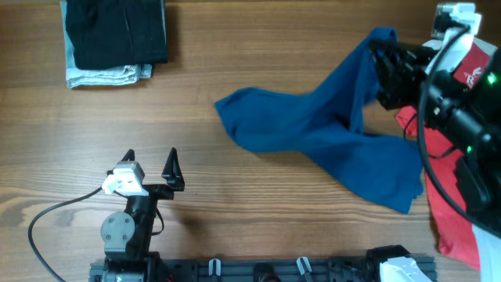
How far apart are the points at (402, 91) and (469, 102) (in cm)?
7.4
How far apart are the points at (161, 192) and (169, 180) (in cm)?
2.9
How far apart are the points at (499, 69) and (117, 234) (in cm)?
56.2
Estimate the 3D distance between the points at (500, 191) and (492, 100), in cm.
8.6
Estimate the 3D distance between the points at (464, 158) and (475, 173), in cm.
2.1
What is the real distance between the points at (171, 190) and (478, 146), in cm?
53.9
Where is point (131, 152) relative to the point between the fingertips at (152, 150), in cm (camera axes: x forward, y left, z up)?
1.0, 4.6, -0.5
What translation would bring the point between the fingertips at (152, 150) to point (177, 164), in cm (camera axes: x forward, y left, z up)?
-1.4, -5.6, -2.9
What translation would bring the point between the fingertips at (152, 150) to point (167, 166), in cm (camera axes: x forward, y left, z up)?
-5.3, -4.5, -3.1
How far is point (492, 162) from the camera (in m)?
0.351
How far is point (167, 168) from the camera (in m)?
0.698
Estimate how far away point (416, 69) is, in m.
0.403
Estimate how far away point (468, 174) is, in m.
0.357
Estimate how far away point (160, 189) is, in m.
0.678
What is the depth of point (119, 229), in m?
0.590
